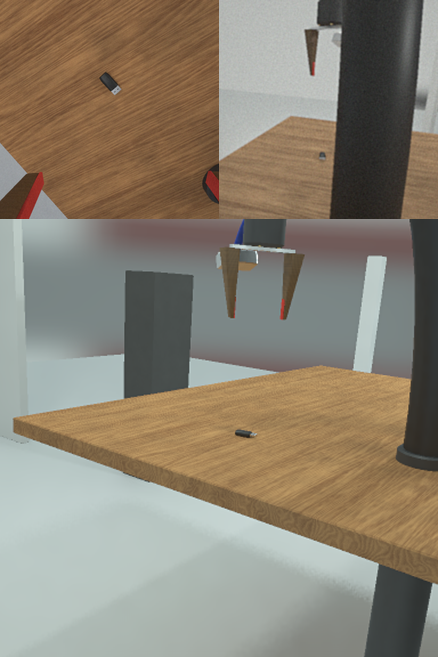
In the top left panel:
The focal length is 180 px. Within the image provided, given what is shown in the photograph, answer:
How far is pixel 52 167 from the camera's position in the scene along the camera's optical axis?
13.42 inches

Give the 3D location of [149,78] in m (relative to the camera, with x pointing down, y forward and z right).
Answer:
(-0.048, 0.285, 0.063)

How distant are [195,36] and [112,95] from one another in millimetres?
147

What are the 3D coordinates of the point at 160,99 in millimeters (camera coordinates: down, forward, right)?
(-16, 298, 82)

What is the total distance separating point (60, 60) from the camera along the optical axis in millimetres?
272

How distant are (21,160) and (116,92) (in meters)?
0.217

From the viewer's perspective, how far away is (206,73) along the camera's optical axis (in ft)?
0.933

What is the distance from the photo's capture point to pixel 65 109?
0.985 ft

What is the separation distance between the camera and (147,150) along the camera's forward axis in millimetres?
332

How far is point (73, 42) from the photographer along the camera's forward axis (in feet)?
0.865

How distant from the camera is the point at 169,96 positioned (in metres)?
0.296

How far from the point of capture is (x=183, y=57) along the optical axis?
0.902 feet

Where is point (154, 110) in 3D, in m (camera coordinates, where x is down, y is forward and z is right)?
(0.001, 0.304, 0.075)

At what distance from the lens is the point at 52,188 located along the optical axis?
358 mm
